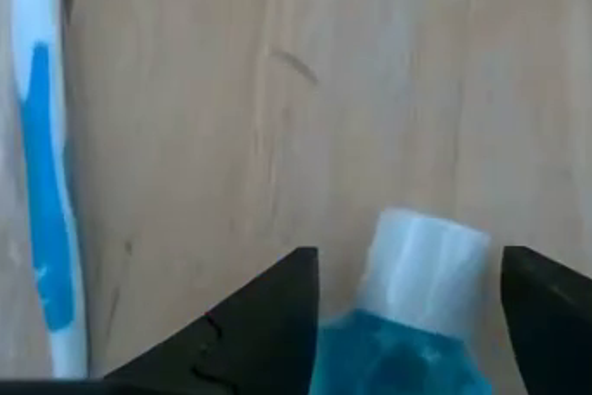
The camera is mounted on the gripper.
- I'm curious how wide the white cap at (428, 253) is. I need it in millimeters.
- ~23 mm
- How much distance separates the camera from the white cap at (428, 253)? I need it in millimeters.
- ~115 mm
